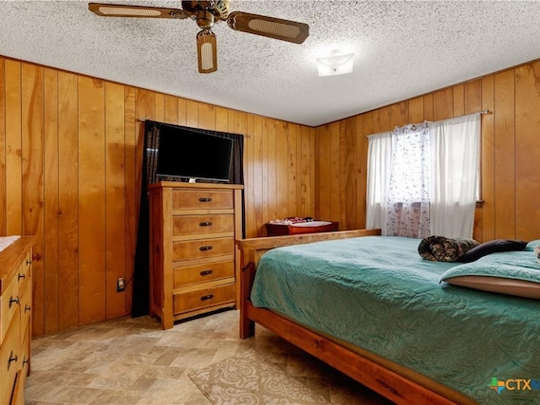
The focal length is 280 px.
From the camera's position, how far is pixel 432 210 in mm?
2958

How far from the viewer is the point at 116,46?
2076 millimetres

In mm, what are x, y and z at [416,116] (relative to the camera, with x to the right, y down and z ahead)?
(1609, -951, 3143)

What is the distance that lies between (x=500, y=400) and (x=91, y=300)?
2.90 metres

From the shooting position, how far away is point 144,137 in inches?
110

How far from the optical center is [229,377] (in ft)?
5.75

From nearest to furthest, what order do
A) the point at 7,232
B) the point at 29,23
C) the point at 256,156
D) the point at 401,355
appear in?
the point at 401,355 → the point at 29,23 → the point at 7,232 → the point at 256,156

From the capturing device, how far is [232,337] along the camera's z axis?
2304 mm

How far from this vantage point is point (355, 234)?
3.15 m

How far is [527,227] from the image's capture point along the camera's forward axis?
2.41 m

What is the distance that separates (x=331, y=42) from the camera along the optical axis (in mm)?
2041

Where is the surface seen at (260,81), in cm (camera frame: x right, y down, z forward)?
(-9, -116, 271)

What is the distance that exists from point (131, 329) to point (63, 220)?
3.69 feet

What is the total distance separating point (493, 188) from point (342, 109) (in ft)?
5.94

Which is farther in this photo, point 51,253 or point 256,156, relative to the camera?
point 256,156

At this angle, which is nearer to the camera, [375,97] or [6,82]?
[6,82]

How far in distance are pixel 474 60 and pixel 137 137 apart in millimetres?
3078

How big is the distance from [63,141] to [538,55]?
13.1 ft

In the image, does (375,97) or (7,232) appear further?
(375,97)

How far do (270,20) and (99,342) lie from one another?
255 centimetres

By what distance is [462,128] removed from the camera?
276 centimetres

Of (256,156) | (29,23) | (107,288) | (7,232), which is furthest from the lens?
(256,156)

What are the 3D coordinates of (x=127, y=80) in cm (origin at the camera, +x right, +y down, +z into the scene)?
(-134, -115, 265)
